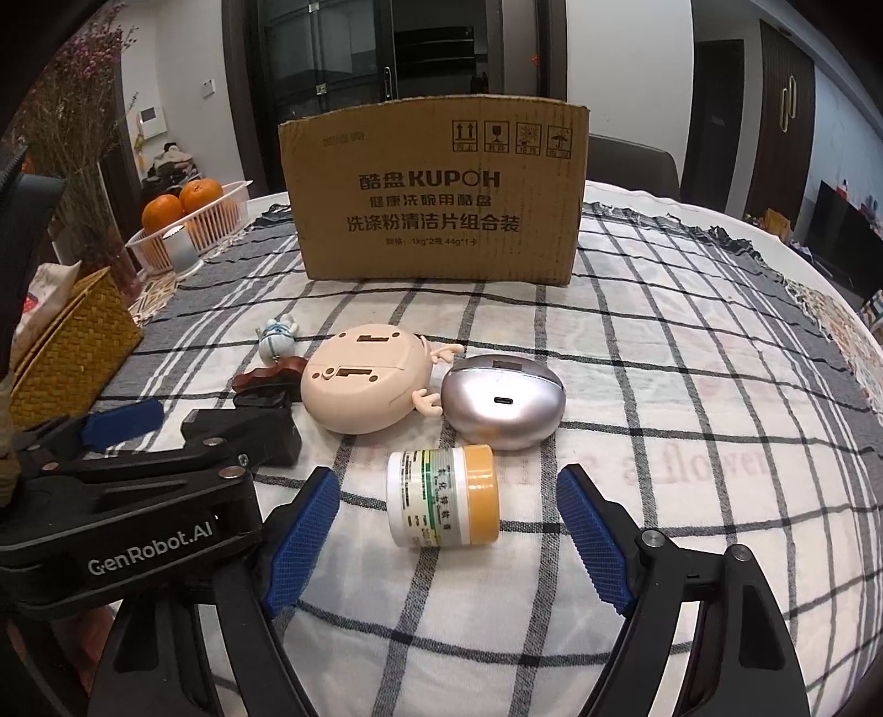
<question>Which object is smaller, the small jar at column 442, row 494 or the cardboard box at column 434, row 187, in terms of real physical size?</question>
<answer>the small jar</answer>
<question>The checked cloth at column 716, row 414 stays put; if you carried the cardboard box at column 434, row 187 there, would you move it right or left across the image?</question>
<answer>right</answer>
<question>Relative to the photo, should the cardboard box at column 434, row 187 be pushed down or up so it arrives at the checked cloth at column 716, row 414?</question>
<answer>down</answer>
